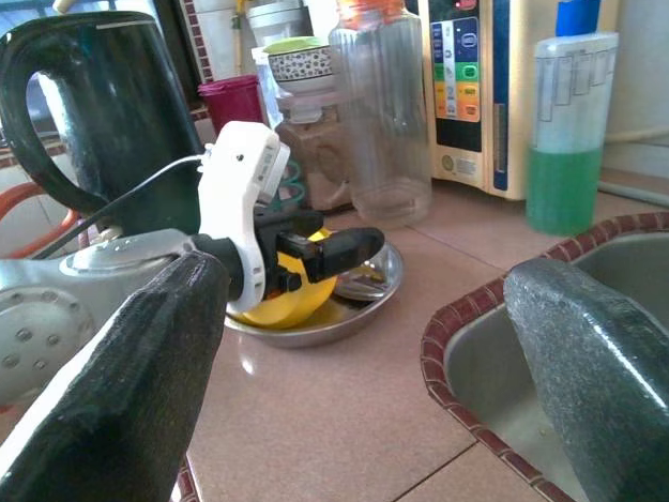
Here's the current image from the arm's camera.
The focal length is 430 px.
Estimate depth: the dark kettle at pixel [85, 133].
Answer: 0.453 metres.
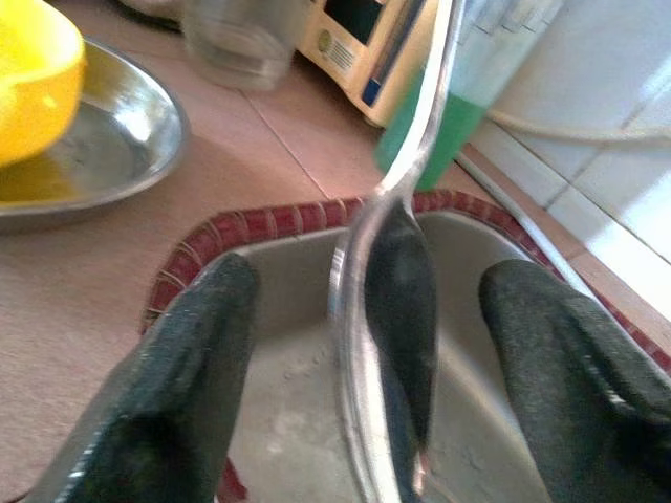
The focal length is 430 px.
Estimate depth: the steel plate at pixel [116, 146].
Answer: 0.235 metres.
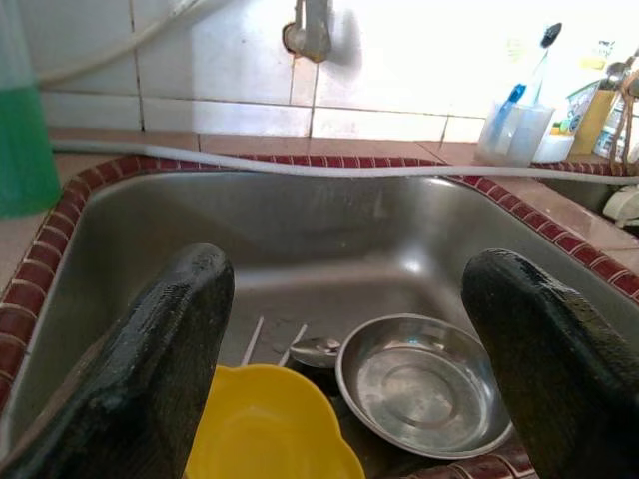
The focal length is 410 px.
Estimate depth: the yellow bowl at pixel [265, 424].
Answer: 0.303 metres.
